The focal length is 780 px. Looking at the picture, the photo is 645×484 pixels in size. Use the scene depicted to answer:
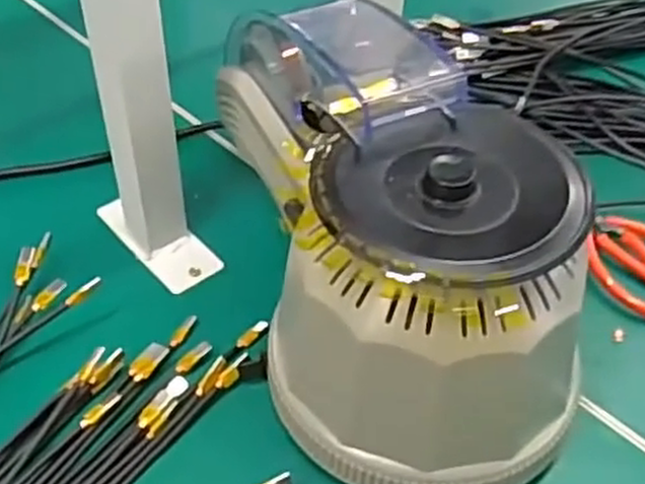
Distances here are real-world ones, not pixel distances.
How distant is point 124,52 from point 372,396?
217 millimetres

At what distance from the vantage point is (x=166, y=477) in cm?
39.8

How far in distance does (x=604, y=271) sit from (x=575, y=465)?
137 mm

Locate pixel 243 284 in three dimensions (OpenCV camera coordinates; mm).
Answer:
(-50, 27, 487)

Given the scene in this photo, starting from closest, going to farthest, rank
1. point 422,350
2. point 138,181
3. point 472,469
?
point 422,350 < point 472,469 < point 138,181

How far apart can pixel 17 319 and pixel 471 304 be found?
0.894 ft

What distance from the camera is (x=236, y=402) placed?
0.419m

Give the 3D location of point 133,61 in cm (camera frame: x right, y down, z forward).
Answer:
(-10.0, -9.6, 40.6)

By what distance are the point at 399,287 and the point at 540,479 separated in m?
0.141

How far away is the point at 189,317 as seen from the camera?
46.4 cm

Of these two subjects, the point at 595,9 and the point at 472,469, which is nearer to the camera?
the point at 472,469

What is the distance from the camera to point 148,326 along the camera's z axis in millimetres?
457

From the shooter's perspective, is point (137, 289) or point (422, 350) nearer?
point (422, 350)

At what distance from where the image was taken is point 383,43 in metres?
0.471

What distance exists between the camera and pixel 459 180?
334mm

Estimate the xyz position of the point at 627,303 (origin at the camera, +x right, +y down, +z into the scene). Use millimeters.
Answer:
(182, 37, 478)

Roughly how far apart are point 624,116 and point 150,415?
405 mm

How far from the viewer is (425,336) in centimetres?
32.2

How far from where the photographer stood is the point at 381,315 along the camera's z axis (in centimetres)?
32.7

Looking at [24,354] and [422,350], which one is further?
[24,354]

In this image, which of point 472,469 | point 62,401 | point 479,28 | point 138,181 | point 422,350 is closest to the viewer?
point 422,350

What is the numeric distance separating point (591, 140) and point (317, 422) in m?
0.310

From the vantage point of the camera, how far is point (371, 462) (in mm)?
373
